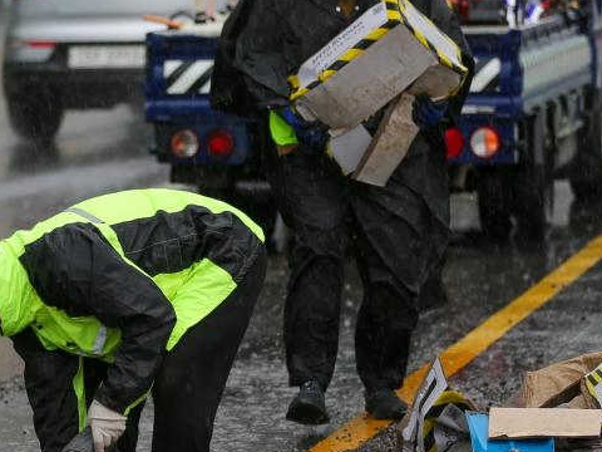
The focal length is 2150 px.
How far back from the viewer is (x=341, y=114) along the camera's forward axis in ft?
23.6

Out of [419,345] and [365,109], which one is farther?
[419,345]

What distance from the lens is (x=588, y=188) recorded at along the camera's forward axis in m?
12.6

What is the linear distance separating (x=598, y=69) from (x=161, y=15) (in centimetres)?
419

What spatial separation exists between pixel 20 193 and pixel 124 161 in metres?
1.76

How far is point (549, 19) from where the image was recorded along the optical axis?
11.0 metres

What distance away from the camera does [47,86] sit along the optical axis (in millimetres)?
15689

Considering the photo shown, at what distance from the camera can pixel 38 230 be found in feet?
17.9

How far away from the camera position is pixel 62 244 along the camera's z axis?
211 inches

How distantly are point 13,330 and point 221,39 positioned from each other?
2.45 metres

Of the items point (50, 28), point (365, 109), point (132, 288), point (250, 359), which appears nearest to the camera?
point (132, 288)

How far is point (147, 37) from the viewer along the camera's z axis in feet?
33.9

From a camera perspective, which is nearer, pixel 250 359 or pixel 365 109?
pixel 365 109

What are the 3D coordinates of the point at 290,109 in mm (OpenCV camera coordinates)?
(-36, -392, 7299)

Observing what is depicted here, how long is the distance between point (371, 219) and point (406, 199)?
0.45 feet

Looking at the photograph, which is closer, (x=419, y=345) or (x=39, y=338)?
(x=39, y=338)

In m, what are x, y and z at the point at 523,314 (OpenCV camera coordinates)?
(0.95, 0.38, 9.29)

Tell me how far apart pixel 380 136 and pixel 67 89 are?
876 cm

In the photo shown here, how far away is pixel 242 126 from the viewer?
10.4m

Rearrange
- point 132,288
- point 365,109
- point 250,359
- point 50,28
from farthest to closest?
point 50,28 > point 250,359 > point 365,109 > point 132,288

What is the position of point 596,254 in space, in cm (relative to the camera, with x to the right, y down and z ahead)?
(146, 14, 1080)

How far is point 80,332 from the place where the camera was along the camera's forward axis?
5.52 m

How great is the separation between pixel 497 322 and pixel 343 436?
208cm
